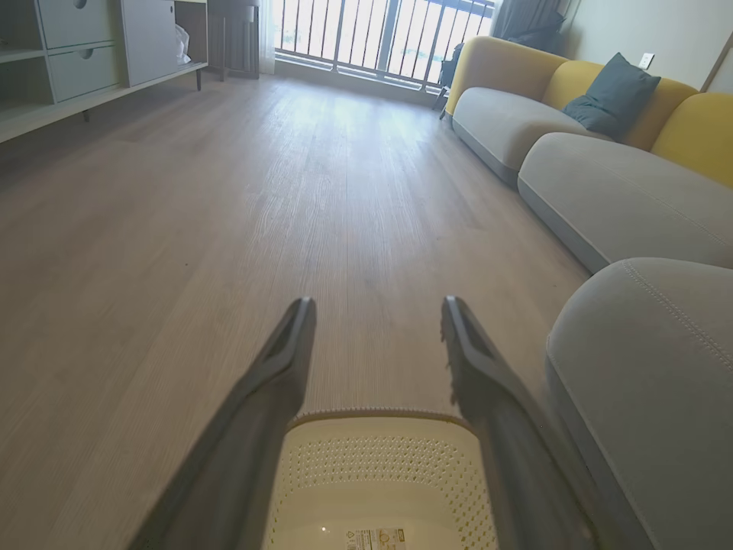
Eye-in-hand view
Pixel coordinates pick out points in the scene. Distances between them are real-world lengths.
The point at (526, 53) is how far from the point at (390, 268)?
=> about 2.11 meters
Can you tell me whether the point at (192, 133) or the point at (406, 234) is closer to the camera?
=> the point at (406, 234)
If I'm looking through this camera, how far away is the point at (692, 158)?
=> about 1.34 meters
